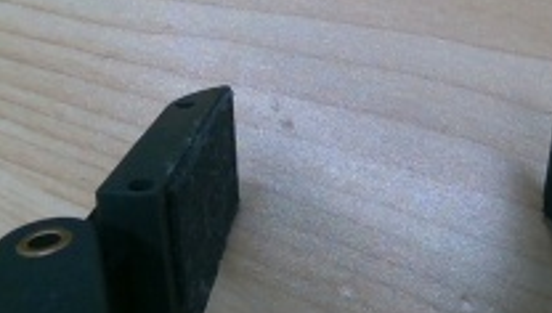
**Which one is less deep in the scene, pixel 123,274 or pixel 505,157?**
pixel 123,274

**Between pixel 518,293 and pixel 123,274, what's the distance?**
around 7.2 cm

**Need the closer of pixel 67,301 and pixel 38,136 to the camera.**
pixel 67,301

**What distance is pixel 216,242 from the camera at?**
around 8.8 cm

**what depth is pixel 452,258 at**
around 10.9 cm

